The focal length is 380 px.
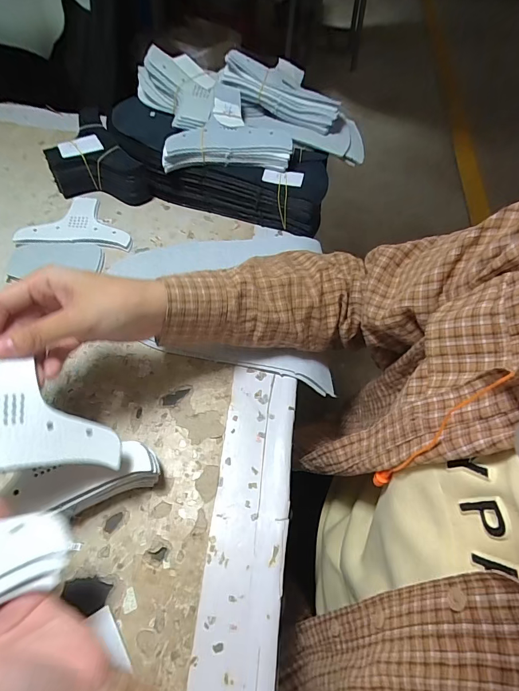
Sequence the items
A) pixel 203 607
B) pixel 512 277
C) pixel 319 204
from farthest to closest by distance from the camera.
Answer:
pixel 319 204, pixel 203 607, pixel 512 277

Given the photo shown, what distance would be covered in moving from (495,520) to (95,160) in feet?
1.68

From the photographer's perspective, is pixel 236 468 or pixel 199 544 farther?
pixel 236 468

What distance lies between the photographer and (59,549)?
218mm

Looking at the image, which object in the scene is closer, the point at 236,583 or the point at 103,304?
the point at 103,304

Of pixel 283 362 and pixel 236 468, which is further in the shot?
pixel 283 362

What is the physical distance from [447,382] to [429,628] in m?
0.14

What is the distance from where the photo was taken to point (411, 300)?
0.29m

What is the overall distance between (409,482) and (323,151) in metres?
0.39

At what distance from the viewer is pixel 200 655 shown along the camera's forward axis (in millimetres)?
263

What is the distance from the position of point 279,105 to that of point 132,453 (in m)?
0.43

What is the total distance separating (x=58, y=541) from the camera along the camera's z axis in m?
0.22

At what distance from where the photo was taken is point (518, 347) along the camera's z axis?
216 millimetres

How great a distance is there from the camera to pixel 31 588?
8.31 inches

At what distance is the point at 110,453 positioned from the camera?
265 mm

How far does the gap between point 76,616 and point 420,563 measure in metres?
0.20

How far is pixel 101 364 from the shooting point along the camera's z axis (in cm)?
36.8

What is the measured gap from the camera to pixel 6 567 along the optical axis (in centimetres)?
20.8

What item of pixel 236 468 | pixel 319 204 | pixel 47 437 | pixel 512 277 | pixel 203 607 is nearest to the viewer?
pixel 512 277

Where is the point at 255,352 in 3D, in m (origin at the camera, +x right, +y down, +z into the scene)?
(-0.004, 0.007, 0.371)

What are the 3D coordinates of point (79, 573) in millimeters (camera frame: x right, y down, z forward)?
(-135, 172, 283)

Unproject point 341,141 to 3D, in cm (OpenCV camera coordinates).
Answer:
(10.2, -25.3, 46.6)

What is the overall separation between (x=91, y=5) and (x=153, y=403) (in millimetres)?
1820
